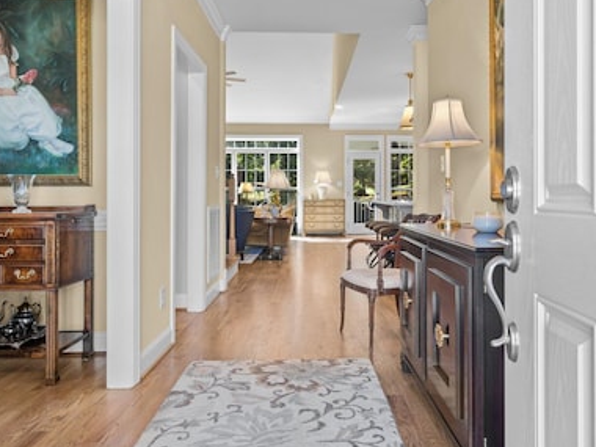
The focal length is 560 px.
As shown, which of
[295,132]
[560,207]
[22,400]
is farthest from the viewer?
[295,132]

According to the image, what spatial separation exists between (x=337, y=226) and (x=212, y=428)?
1042 centimetres

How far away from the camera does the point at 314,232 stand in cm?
1272

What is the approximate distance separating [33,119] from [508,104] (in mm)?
3122

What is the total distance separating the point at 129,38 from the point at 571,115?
247 cm

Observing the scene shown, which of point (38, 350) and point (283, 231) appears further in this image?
point (283, 231)

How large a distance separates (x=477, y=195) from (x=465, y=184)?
279 millimetres

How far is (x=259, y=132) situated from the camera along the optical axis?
12752mm

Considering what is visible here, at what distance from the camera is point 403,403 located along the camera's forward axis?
102 inches

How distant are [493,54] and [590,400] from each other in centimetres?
233

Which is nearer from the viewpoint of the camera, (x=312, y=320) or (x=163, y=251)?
(x=163, y=251)

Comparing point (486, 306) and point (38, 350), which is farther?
point (38, 350)

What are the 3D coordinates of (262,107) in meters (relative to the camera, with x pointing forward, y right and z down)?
(11.48, -0.71, -2.38)

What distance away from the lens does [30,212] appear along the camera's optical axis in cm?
295

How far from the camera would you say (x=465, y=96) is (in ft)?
11.0

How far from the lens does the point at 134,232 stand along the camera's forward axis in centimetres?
289

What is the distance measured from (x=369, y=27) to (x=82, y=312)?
11.6 feet

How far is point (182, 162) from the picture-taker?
15.6 feet

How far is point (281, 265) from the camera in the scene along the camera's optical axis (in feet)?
24.9

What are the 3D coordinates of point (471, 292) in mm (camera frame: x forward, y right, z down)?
(1780, 552, 218)

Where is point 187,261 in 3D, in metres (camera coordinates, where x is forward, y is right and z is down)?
(4.74, -0.90, 0.30)

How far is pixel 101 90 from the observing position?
3426 mm

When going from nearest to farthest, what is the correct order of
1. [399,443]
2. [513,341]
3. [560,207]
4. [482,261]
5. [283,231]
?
[560,207]
[513,341]
[482,261]
[399,443]
[283,231]
